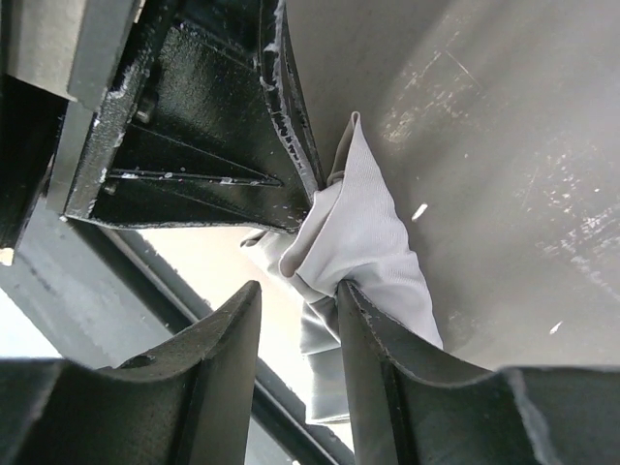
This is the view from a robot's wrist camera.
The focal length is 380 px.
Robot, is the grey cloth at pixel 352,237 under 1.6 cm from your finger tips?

No.

